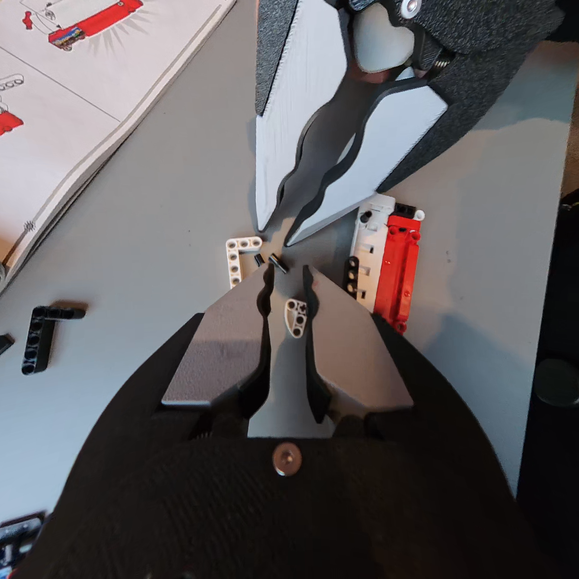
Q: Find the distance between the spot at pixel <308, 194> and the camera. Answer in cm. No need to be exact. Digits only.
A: 18
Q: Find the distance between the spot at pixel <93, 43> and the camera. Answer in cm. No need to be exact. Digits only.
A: 17
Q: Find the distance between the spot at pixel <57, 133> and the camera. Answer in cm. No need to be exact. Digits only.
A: 16
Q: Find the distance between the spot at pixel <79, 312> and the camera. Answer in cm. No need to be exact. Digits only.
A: 15
